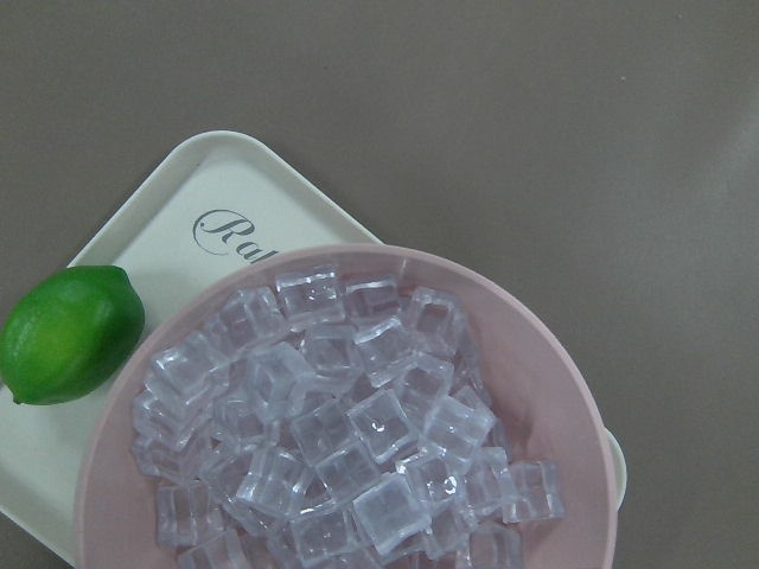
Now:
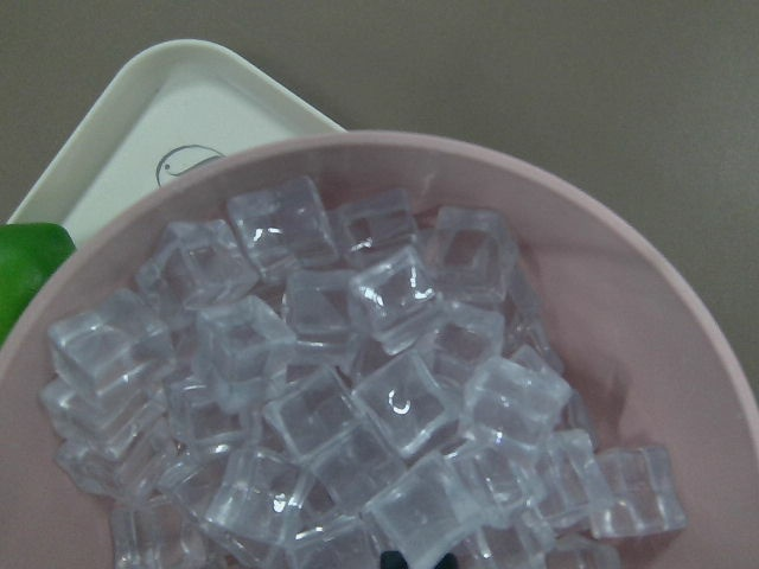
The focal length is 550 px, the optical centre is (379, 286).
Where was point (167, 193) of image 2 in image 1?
[244, 275]
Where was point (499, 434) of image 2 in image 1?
[444, 450]
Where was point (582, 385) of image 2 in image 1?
[504, 415]
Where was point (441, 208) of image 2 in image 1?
[417, 288]
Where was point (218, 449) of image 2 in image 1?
[247, 448]
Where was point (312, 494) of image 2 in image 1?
[313, 484]
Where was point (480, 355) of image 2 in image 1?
[436, 392]
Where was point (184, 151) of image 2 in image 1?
[216, 213]
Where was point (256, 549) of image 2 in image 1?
[267, 521]
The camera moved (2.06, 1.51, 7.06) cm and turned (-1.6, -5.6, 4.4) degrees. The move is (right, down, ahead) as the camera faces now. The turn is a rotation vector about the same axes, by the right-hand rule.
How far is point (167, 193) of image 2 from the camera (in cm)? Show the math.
Match in image 1: (244, 275)
Lens distortion: small
Corrected for the turn = (244, 275) rotated by (1.6, 5.6, -4.4) degrees = (299, 268)
Parallax in x = 299 - 167 = 132 px
Pixels from centre = 299 - 379 = -80 px
Depth = (focal length × move right - pixels from centre × move ahead) / parallax = (550 × 2.06 - (-80) × 7.06) / 132 = (1133 - (-564.8)) / 132 = 1697.8 / 132 = 12.9 cm
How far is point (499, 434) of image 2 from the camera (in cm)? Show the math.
Match in image 1: (444, 450)
Lens distortion: small
Corrected for the turn = (444, 450) rotated by (1.6, 5.6, -4.4) degrees = (511, 429)
Parallax in x = 511 - 499 = 12 px
Pixels from centre = 511 - 379 = 132 px
Depth = (focal length × move right - pixels from centre × move ahead) / parallax = (550 × 2.06 - 132 × 7.06) / 12 = (1133 - 931.92) / 12 = 201.08 / 12 = 16.8 cm
